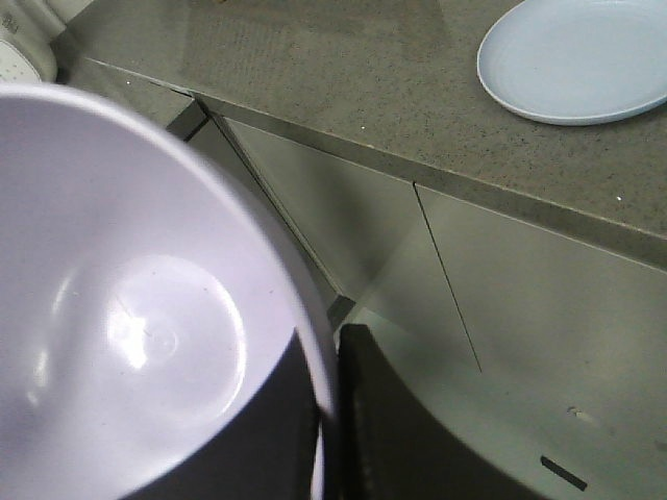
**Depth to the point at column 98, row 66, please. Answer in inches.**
It's roughly 40.2 in from the lens.

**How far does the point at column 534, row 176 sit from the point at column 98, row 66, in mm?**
Approximately 890 mm.

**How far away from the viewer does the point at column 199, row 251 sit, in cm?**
14.9 cm.

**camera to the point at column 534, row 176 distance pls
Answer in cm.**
Depth: 49.2 cm.

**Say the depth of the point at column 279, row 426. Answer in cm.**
The depth is 7.5 cm.

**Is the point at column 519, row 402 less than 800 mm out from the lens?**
no

